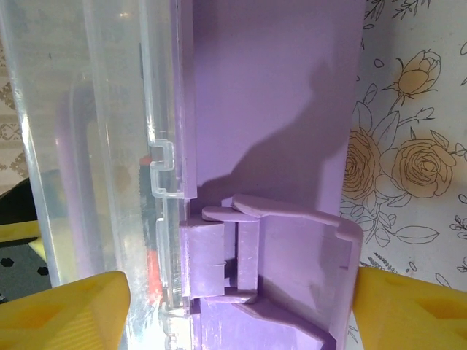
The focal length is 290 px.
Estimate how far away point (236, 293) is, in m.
0.111
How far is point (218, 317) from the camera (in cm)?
11.5
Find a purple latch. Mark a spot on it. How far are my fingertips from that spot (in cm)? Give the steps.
Where the fingertips would meet: pixel (239, 283), depth ≈ 9.3 cm
Purple latch: pixel (284, 295), depth ≈ 10.6 cm
Forward = object depth - fingertip depth = 10.6 - 9.3 = 1.3 cm
Right of the fingertips ≈ 1.7 cm
Down from the fingertips ≈ 1.0 cm
Total distance = √(forward² + right² + down²) = √(1.3² + 1.7² + 1.0²) = 2.4 cm
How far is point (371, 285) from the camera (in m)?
0.080
